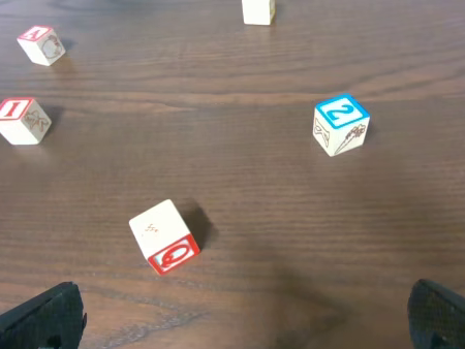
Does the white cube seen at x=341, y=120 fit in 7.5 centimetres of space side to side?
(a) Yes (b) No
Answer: a
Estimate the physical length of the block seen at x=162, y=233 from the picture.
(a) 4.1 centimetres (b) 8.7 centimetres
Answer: a
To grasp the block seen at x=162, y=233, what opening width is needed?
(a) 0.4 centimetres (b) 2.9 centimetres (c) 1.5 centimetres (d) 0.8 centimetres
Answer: b
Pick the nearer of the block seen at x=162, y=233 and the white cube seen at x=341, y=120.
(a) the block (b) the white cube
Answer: a
